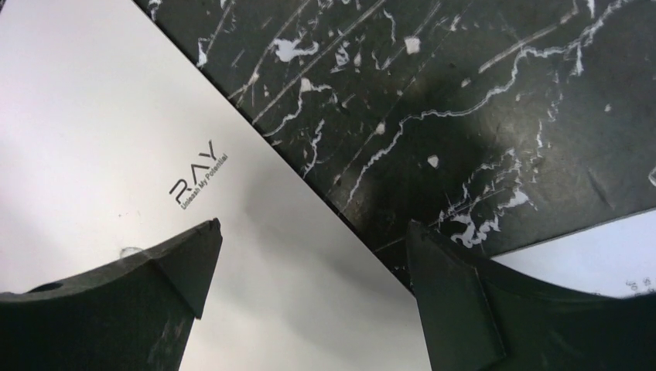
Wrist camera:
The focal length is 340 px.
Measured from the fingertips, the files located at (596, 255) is 0.12 m away.
